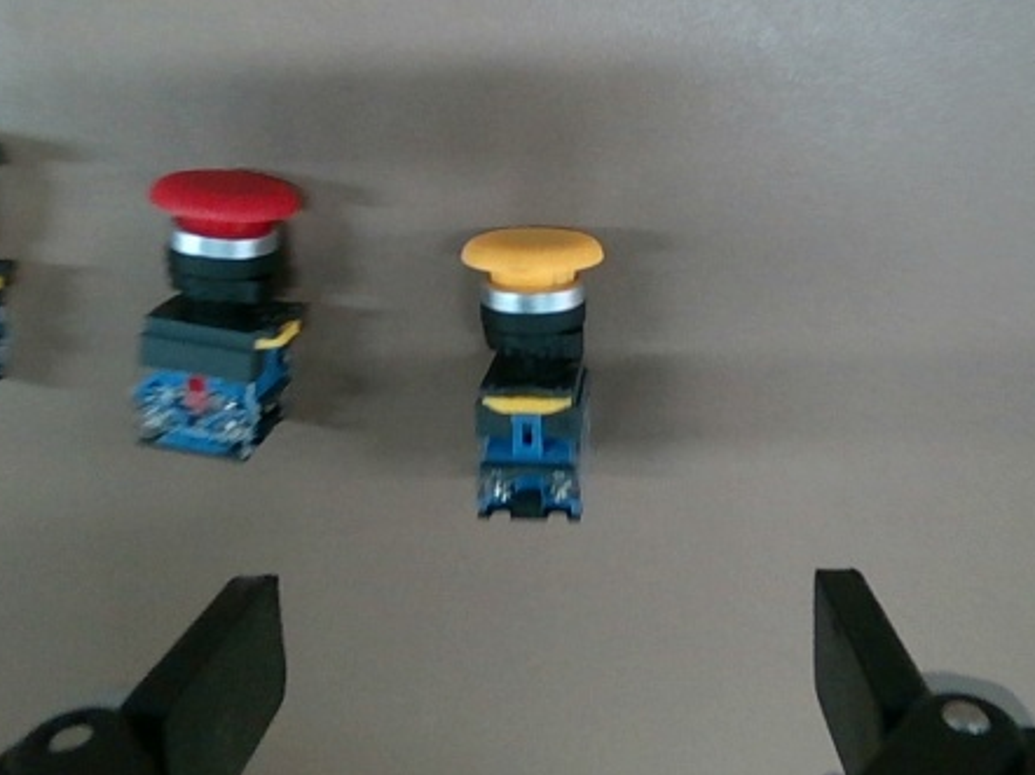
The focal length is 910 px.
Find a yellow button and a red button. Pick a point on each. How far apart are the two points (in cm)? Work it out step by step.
Yellow button: at (521, 256), depth ≈ 24.5 cm
Red button: at (214, 202), depth ≈ 24.3 cm
Difference across the image ≈ 8.4 cm
Depth difference = 24.5 - 24.3 = 0.2 cm
Distance = √(difference across the image² + depth difference²) = √(8.4² + 0.2²) = 8.4 cm
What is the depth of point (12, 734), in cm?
31.5
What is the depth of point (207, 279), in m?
0.25
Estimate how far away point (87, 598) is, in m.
0.30
